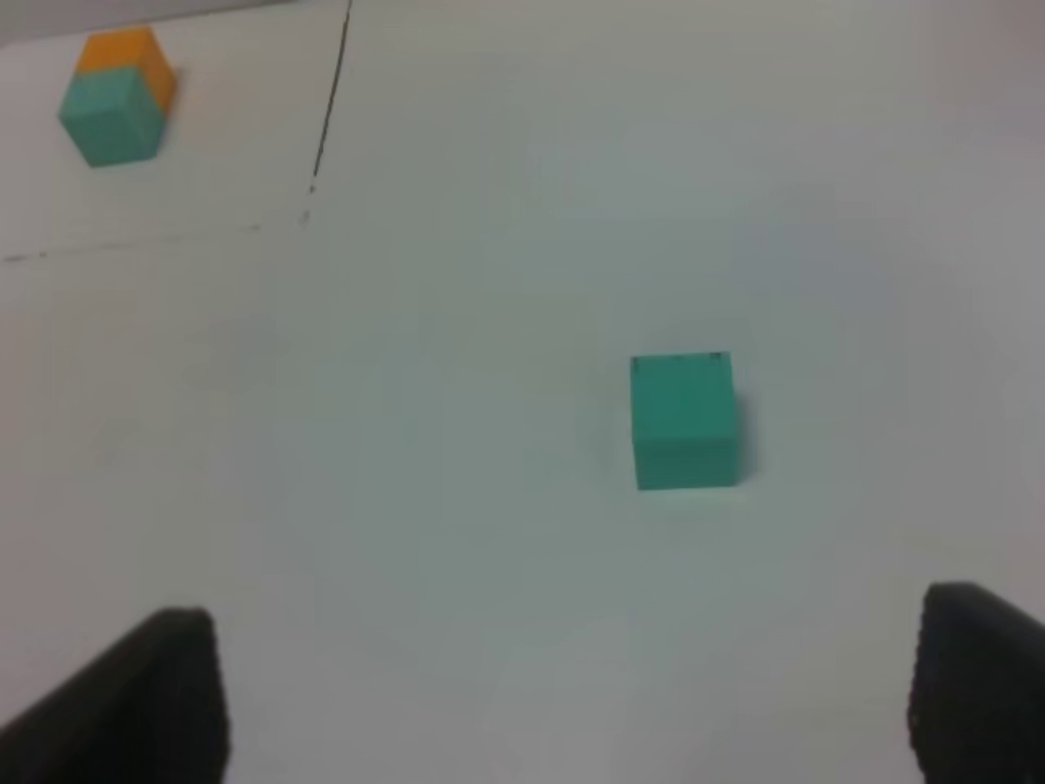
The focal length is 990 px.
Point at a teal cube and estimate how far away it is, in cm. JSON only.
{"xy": [684, 418], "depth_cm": 38.2}
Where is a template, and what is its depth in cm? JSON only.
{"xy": [115, 97], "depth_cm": 56.2}
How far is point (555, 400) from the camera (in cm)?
44.0
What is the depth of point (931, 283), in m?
0.454
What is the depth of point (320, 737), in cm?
35.9
